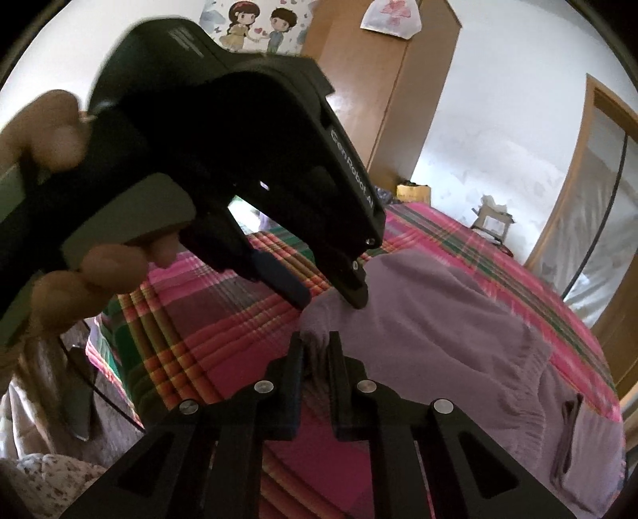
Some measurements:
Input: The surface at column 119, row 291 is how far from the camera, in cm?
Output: 6.1
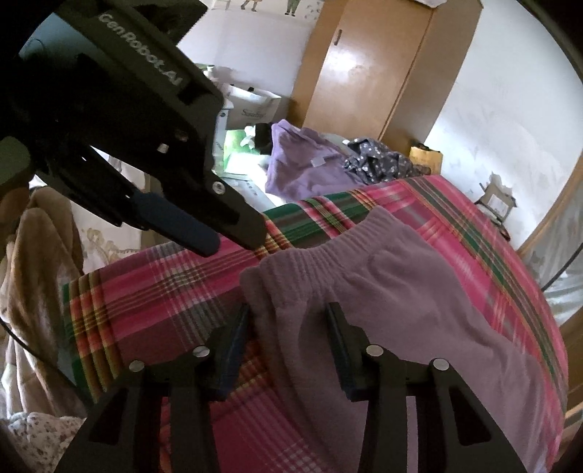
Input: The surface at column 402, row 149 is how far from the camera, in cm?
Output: 115.4
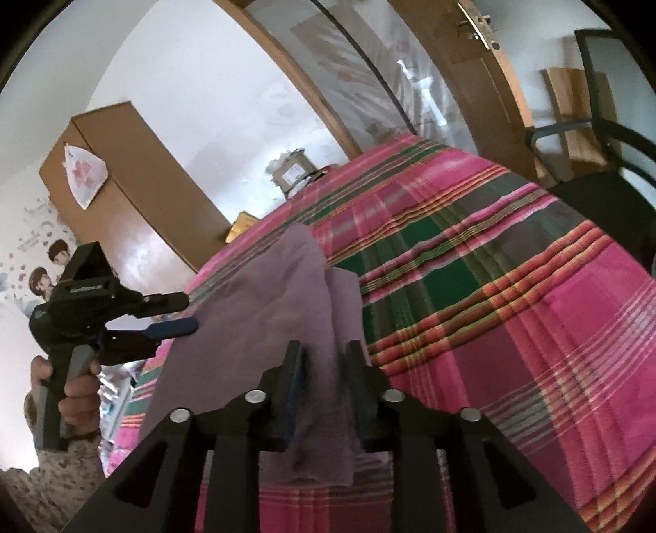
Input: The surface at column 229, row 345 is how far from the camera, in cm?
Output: 18.6
